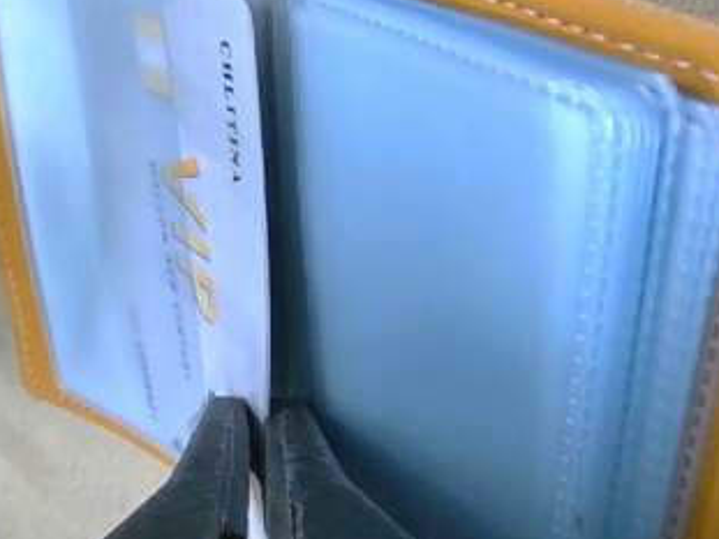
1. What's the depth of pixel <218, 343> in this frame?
In this image, the depth of pixel <218, 343> is roughly 5.6 in.
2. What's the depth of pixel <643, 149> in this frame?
In this image, the depth of pixel <643, 149> is roughly 3.5 in.
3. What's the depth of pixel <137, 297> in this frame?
In this image, the depth of pixel <137, 297> is roughly 6.2 in.
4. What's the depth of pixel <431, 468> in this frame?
In this image, the depth of pixel <431, 468> is roughly 4.7 in.
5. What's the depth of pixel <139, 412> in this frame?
In this image, the depth of pixel <139, 412> is roughly 6.7 in.
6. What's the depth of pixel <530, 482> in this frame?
In this image, the depth of pixel <530, 482> is roughly 4.3 in.
